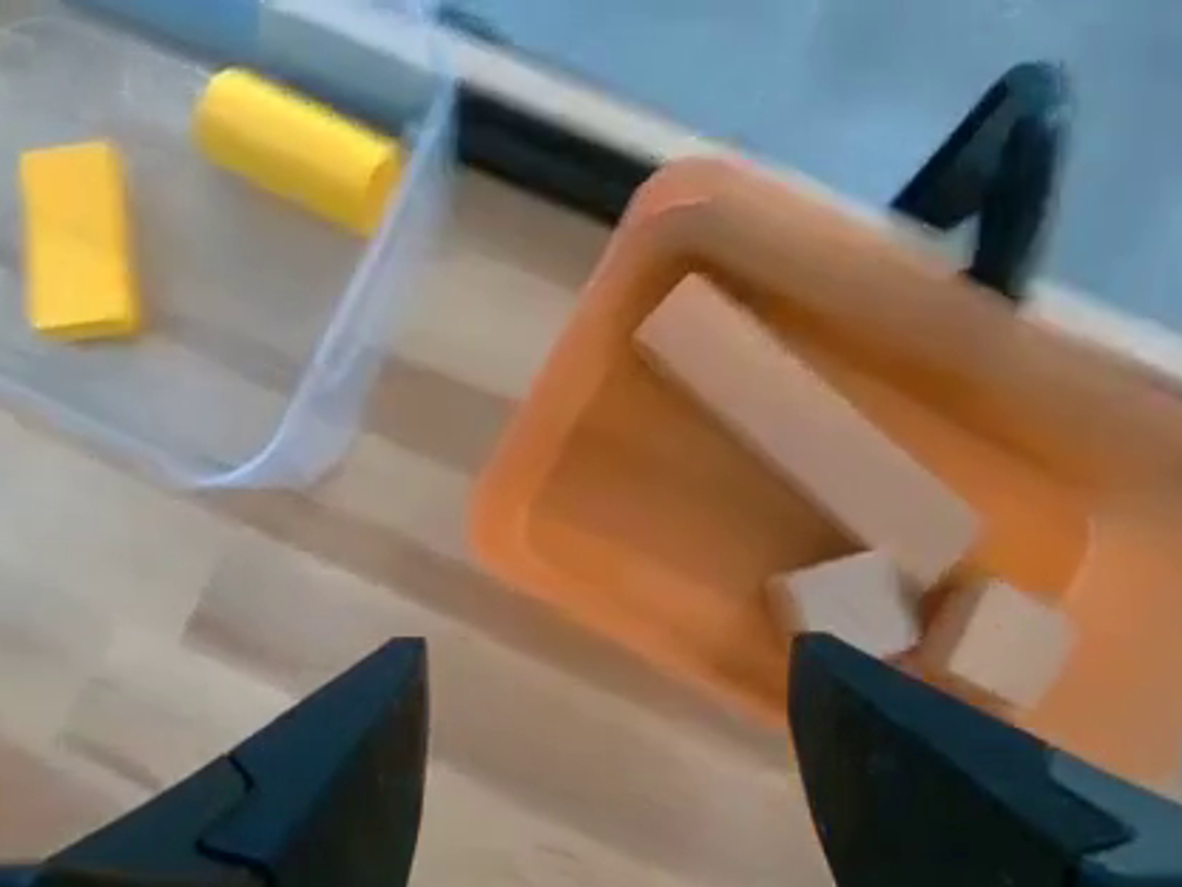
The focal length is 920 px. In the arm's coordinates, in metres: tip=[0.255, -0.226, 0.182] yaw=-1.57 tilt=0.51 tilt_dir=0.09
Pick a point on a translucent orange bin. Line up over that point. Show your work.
Translucent orange bin: pixel (586, 427)
Where the gripper would land: (597, 656)
Offset right in the picture ≈ -0.003 m
Offset up in the picture ≈ 0.076 m
Picture right, in the arm's axes = (cos(yaw), sin(yaw)) = (cos(-1.57), sin(-1.57)) = (0.001, -1.000)
Picture up, in the arm's axes = (-sin(yaw), cos(yaw)) = (1.000, 0.001)
Move = offset right · picture right + offset up · picture up = -0.003 · (0.001, -1.000) + 0.076 · (1.000, 0.001) = (0.076, 0.003) m
Goal = tip + move = (0.255, -0.226) + (0.076, 0.003) = (0.331, -0.223) m
Distance to move = √(0.076² + 0.003²) = 0.076 m
Lined up to begin with (within 0.02 m)? 0.076 ≥ 0.02, so no
